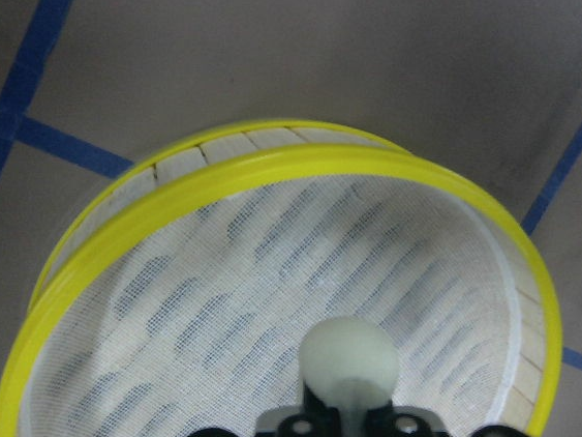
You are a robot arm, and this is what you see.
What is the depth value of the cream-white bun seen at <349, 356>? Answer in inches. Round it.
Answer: approximately 5 inches
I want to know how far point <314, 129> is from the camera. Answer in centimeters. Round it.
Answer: approximately 20 centimeters
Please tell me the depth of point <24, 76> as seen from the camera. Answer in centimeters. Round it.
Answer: approximately 18 centimeters
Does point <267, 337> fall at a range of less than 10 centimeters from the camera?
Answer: nope
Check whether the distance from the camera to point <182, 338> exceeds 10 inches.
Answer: nope
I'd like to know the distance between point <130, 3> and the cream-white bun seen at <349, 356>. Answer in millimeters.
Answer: approximately 148 millimeters
